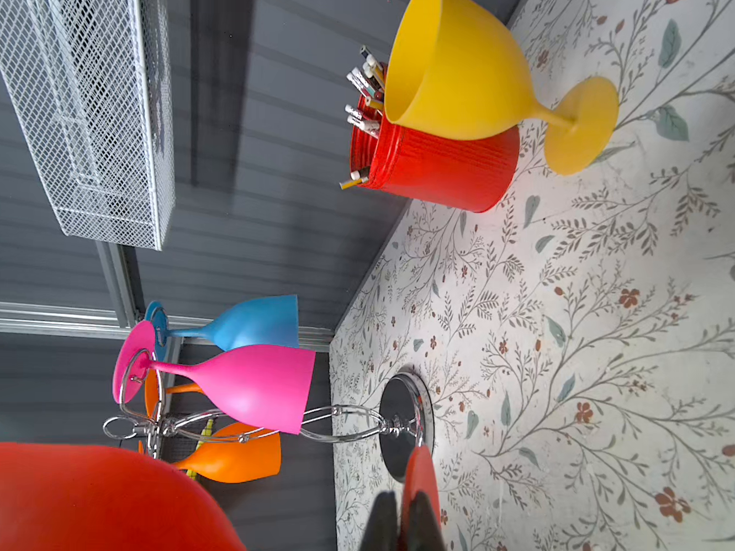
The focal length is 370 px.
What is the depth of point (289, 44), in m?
0.448
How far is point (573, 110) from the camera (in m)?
0.327
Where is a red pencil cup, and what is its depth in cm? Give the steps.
Position in the image: (458, 174)
Opposite edges: (351, 141), (513, 172)
Size in pixels = sqrt((513 - 351)^2 + (172 - 141)^2) = 165 px
Physical size ≈ 18.2 cm
Depth = focal length * physical size / size in pixels = 370 * 18.2 / 165 = 40.8 cm
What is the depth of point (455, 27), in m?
0.222
